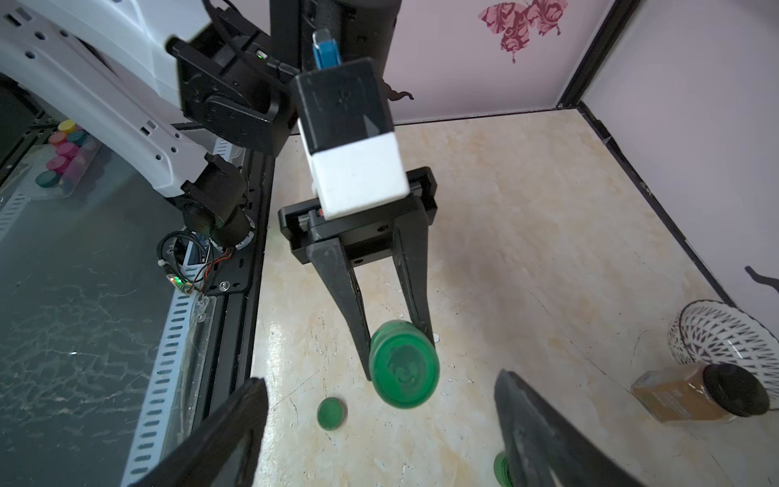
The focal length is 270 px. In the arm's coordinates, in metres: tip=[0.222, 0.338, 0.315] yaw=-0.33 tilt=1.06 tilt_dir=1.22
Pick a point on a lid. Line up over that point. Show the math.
Lid: pixel (403, 371)
Where the gripper would land: (379, 401)
Error right in the image ≈ 0.011 m
Error up in the image ≈ 0.011 m
Image right, in the arm's axes = (cos(yaw), sin(yaw)) = (cos(-0.33), sin(-0.33)) = (0.946, -0.324)
Image up, in the arm's axes = (-sin(yaw), cos(yaw)) = (0.324, 0.946)
Move = error right * image right + error up * image up = 0.011 * (0.946, -0.324) + 0.011 * (0.324, 0.946) = (0.014, 0.007) m
New position = tip + move = (0.222, 0.338) + (0.014, 0.007) = (0.236, 0.345) m
Length of the move = sqrt(0.014^2 + 0.007^2) = 0.016 m
Already lined up (within 0.02 m)? 0.016 < 0.02, so yes
